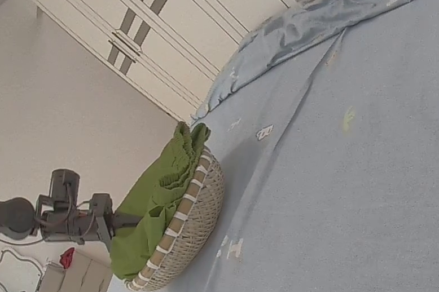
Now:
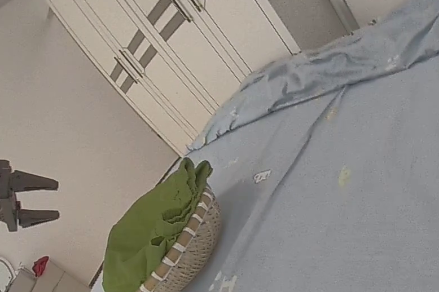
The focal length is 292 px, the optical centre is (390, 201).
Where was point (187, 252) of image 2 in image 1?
[190, 220]
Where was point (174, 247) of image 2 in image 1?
[176, 216]
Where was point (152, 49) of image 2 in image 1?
[145, 25]
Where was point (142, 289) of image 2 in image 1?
[149, 265]
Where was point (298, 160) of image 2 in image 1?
[299, 110]
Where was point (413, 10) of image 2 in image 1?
out of view
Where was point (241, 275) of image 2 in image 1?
[247, 237]
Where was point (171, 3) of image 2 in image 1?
out of view
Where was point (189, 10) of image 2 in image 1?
out of view
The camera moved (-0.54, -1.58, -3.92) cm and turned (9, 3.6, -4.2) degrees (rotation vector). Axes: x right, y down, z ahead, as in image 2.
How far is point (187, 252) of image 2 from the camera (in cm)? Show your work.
In image 1: (190, 220)
Lens distortion: too large to triangulate
Estimated depth ~ 37.6 cm
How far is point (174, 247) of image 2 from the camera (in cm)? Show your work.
In image 1: (176, 216)
Lens distortion: too large to triangulate
Estimated depth ~ 35.8 cm
